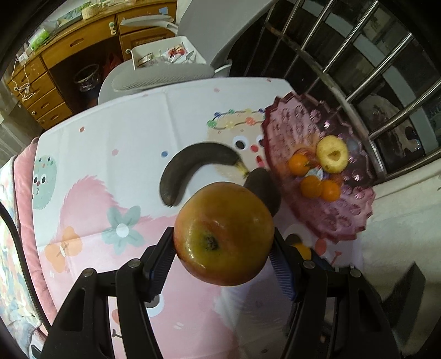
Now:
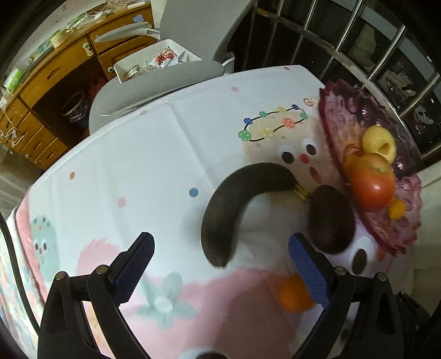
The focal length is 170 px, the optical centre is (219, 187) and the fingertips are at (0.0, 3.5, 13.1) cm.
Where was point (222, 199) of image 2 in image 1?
[179, 158]
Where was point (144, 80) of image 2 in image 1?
[152, 70]
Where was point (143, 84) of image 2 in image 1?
[150, 73]
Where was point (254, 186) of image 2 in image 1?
[204, 155]
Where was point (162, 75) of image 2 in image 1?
[167, 69]
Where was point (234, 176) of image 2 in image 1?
[191, 147]
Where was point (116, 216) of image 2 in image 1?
[108, 161]
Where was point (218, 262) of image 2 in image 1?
[167, 199]
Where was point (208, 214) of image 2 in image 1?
[168, 166]
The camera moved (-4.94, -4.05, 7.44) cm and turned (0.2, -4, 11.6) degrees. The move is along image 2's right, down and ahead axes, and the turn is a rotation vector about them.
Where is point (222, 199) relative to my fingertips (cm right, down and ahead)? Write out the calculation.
In image 1: (179, 158)
Lens distortion: small
Corrected for the turn = (179, 158) rotated by (-0.2, 4, -11.6) degrees = (186, 166)
Parallax in x = 186 - 222 = -36 px
Pixels from centre = 186 - 219 = -33 px
Depth = (focal length * move right - pixels from centre * move ahead) / parallax = (170 * (-4.94) - (-33) * 7.44) / (-36) = (-839.8 - (-245.52)) / (-36) = -594.28 / (-36) = 16.5 cm
Right of the camera = (x - centre x) * depth / focal length = (222 - 219) * 16.5 / 170 = 0.3 cm
Down from the camera = (y - centre y) * depth / focal length = (199 - 187) * 16.5 / 170 = 1.2 cm
Offset = (right, down, depth) - fingertips = (0.3, 1.2, 16.5) - (0.0, 3.5, 13.1) = (0.3, -2.3, 3.4) cm
Is that point where the fingertips would close? no
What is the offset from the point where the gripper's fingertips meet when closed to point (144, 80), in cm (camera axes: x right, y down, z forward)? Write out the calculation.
In image 1: (152, 70)
Lens distortion: too large to triangulate
Depth by eye: about 20.9 cm
Right of the camera: about -11.8 cm
Down from the camera: about -16.8 cm
Offset = (right, down, depth) - fingertips = (-11.8, -16.8, 20.9) - (0.0, 3.5, 13.1) = (-11.8, -20.3, 7.8) cm
Is that point where the fingertips would close? no
